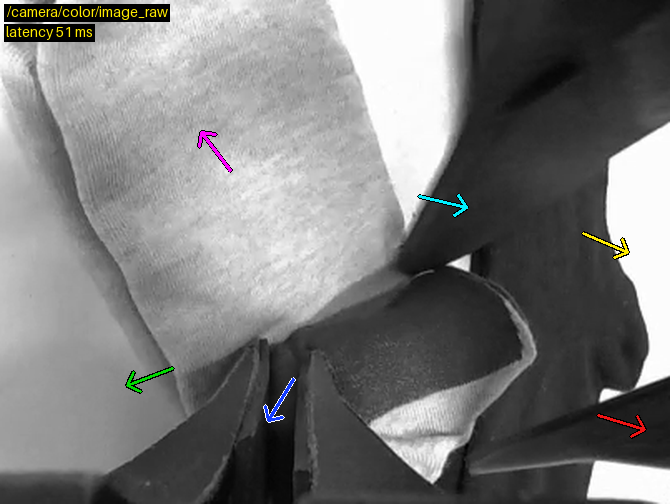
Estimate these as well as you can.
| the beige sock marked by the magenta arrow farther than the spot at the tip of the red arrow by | 3 cm |
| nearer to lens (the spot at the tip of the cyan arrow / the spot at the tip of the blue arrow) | the spot at the tip of the blue arrow |
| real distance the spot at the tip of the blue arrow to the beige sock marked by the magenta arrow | 6 cm |
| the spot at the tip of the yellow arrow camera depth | 29 cm |
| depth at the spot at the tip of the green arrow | 13 cm |
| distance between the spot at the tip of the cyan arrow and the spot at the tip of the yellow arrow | 18 cm |
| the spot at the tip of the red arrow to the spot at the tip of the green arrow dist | 10 cm |
